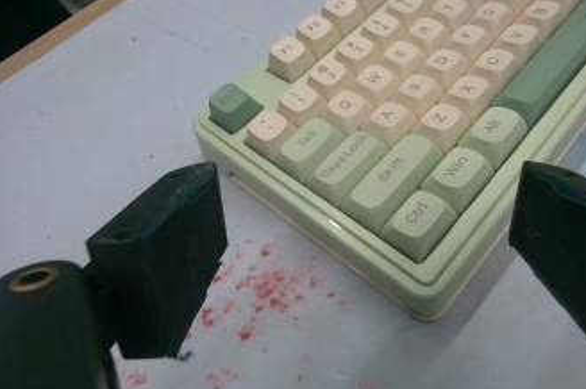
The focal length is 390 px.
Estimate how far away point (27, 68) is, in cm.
32.0
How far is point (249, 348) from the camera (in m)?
0.149
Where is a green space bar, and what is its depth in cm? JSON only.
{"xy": [544, 77], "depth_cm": 15.3}
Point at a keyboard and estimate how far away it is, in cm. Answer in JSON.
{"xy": [377, 129], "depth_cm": 15.5}
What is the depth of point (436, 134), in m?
0.147
